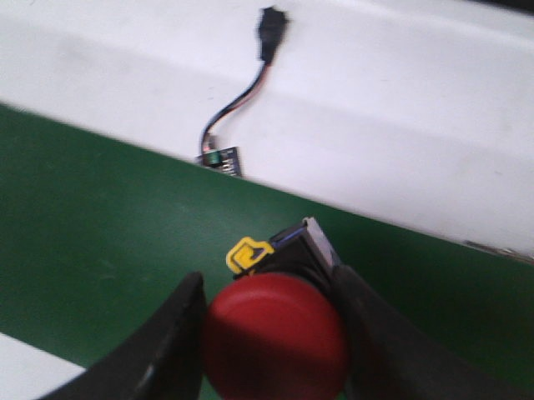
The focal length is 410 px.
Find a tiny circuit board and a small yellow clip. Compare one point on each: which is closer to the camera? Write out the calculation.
Tiny circuit board: pixel (221, 157), depth ~ 31.3 cm
Small yellow clip: pixel (248, 254), depth ~ 13.5 cm
Depths: 13.5 < 31.3
Closer: small yellow clip
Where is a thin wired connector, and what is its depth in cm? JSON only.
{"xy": [242, 100], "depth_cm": 31.8}
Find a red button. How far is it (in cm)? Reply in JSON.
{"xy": [275, 341], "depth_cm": 9.0}
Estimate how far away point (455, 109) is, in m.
0.30
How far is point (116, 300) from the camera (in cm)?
26.4
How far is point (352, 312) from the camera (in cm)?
9.2
